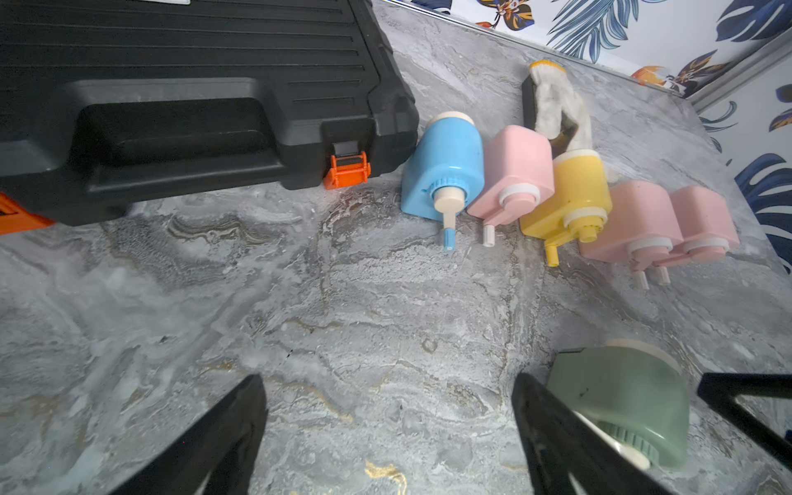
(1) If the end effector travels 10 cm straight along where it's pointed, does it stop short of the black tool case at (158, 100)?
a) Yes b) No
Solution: a
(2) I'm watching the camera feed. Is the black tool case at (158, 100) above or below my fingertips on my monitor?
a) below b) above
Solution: b
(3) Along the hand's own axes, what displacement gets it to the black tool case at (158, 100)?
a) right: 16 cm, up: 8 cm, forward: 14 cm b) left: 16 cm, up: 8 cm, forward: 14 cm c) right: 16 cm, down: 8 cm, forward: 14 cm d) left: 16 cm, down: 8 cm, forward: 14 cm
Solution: b
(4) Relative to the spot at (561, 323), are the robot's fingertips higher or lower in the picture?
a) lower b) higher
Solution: a
